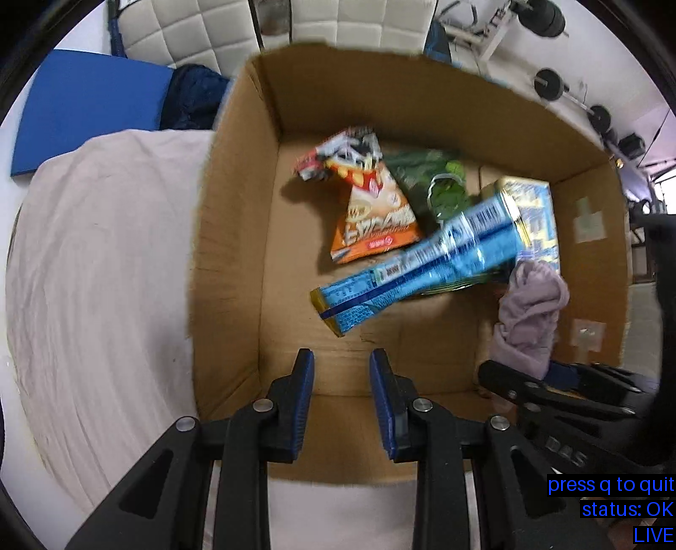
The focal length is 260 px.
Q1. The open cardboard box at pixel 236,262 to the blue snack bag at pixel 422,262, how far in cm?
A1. My estimate is 12.0 cm.

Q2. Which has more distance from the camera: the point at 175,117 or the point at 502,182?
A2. Farther: the point at 175,117

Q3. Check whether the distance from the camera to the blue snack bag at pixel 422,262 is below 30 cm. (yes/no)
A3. yes

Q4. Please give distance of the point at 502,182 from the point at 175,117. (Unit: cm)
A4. The distance is about 71.5 cm.

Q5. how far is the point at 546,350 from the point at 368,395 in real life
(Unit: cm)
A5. About 14.7 cm.

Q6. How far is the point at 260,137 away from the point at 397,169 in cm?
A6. Straight line: 11.4 cm.

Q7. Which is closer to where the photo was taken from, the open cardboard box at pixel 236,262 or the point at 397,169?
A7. The open cardboard box at pixel 236,262 is nearer the lens.

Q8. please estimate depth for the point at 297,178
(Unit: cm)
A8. About 21.2 cm from the camera.

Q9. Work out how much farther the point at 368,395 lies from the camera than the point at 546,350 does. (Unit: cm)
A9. That's about 8.4 cm.

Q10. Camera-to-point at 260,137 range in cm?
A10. The camera is 15.8 cm from the point at 260,137.

